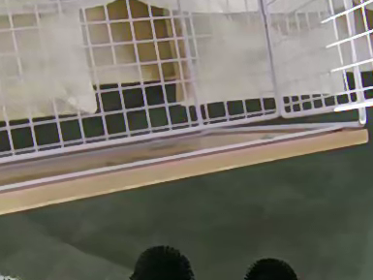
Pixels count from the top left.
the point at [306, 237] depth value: 84.6 centimetres
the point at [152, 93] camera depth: 80.9 centimetres
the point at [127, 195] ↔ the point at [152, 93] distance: 15.7 centimetres
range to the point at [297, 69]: 88.5 centimetres
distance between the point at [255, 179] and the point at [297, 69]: 20.6 centimetres
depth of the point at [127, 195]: 77.3 centimetres
